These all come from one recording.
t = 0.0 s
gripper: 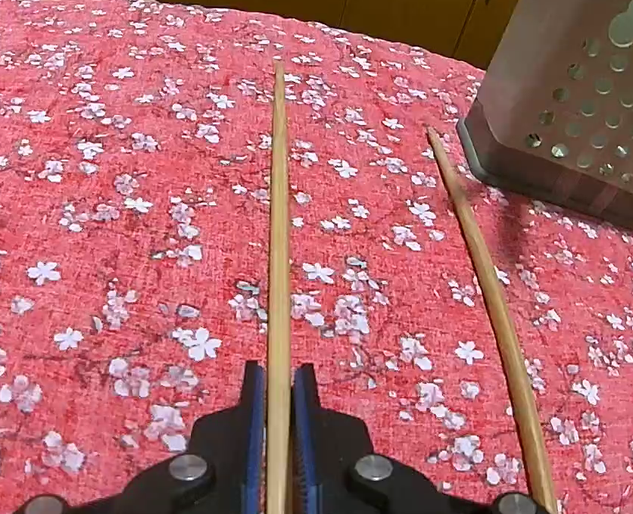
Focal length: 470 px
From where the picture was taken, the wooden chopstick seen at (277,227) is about sixteen centimetres away.
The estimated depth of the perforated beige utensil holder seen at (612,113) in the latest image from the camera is nineteen centimetres.
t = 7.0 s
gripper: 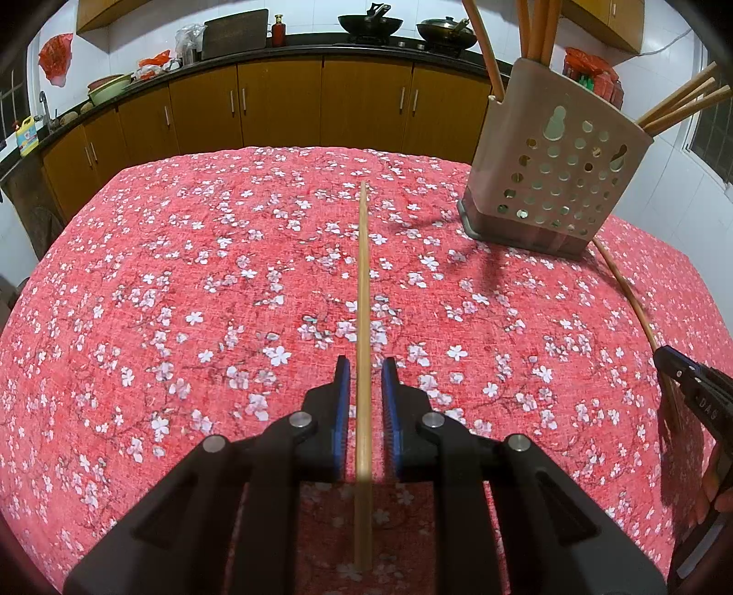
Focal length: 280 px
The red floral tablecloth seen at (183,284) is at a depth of fifteen centimetres.
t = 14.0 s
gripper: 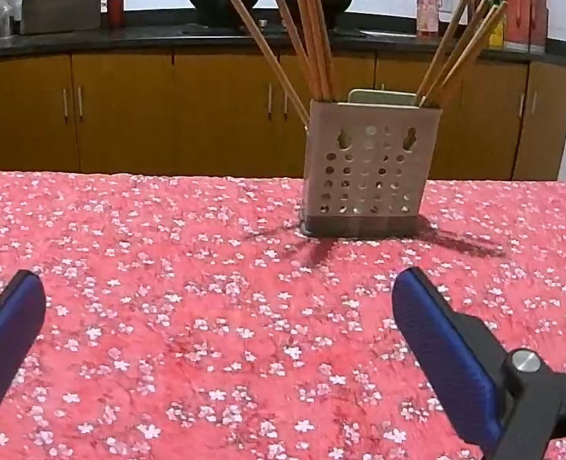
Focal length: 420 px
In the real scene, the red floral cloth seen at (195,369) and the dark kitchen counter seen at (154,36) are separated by one hundred thirty-six centimetres, point to point.
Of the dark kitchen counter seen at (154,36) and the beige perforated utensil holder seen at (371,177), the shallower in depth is the beige perforated utensil holder.
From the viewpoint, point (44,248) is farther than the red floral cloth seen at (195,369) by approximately ten centimetres.
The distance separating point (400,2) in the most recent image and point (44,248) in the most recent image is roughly two hundred eleven centimetres.
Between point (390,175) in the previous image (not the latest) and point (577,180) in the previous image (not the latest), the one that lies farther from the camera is point (390,175) in the previous image (not the latest).
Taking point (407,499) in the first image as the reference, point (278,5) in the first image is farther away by one hundred eleven centimetres.
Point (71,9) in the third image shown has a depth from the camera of one hundred sixty centimetres.
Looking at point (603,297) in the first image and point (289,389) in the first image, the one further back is point (603,297) in the first image.
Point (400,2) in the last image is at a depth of one hundred ninety centimetres.
